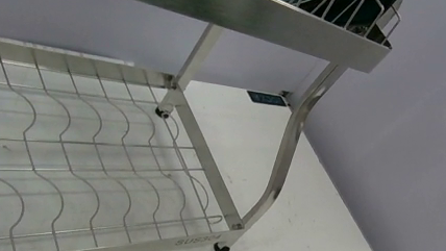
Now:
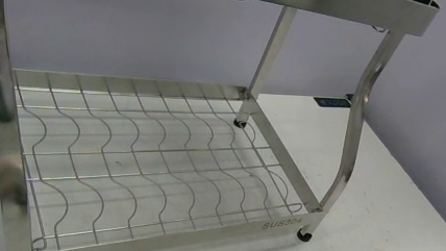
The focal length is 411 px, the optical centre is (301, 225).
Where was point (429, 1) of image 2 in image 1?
[383, 40]
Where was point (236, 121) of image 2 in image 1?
[157, 110]
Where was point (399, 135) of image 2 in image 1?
[330, 143]
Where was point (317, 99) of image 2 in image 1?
[250, 93]
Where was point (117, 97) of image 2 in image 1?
[11, 63]
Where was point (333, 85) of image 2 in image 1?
[270, 80]
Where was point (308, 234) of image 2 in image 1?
[226, 248]
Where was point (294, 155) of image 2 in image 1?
[219, 155]
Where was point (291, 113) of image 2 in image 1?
[221, 106]
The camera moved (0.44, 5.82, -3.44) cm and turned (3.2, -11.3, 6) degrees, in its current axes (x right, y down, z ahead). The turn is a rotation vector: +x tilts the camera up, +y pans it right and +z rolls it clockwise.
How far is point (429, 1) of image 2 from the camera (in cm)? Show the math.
Match in image 1: (383, 40)
Lens distortion: small
With the camera's turn undone = (383, 40) rotated by (-3.2, 11.3, -6) degrees = (449, 46)
Parallax in y = 46 - 1 = 45 px
Pixels from centre = 46 - 225 = -179 px
Depth = (focal length * move down - pixels from centre * move ahead) / parallax = (411 * 5.82 - (-179) * (-3.44)) / 45 = (2392.02 - 615.76) / 45 = 1776.26 / 45 = 39.5 cm
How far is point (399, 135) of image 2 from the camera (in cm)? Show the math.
Match in image 1: (330, 143)
Lens distortion: small
With the camera's turn undone = (330, 143) rotated by (-3.2, 11.3, -6) degrees = (405, 157)
Parallax in y = 157 - 135 = 22 px
Pixels from centre = 157 - 225 = -68 px
Depth = (focal length * move down - pixels from centre * move ahead) / parallax = (411 * 5.82 - (-68) * (-3.44)) / 22 = (2392.02 - 233.92) / 22 = 2158.1 / 22 = 98.1 cm
